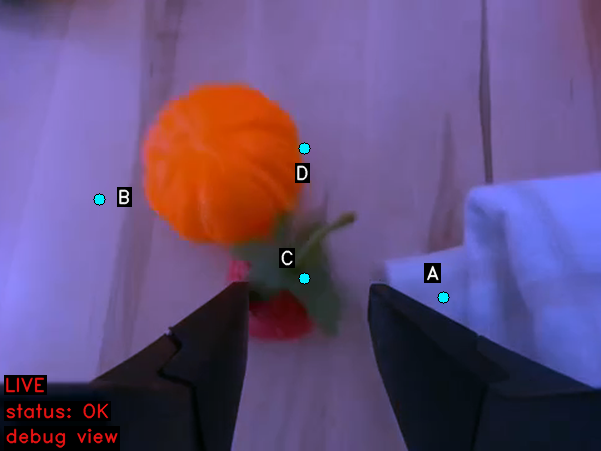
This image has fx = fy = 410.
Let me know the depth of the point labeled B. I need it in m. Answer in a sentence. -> It's roughly 0.153 meters from the lens.
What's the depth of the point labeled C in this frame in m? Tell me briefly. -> Estimated at 0.124 meters.
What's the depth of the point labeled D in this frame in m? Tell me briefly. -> About 0.151 meters from the camera.
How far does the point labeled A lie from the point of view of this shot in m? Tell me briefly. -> About 0.115 meters.
